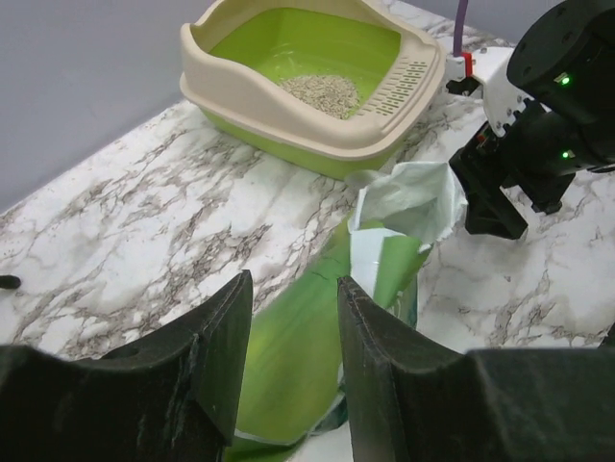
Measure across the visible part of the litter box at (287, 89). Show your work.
Physical size ≈ 36.7 cm
Edges: (182, 89), (437, 89)
Apparent size = 437 − 182 = 255 px
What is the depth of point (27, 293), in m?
0.495
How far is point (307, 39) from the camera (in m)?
0.682
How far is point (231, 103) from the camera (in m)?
0.512
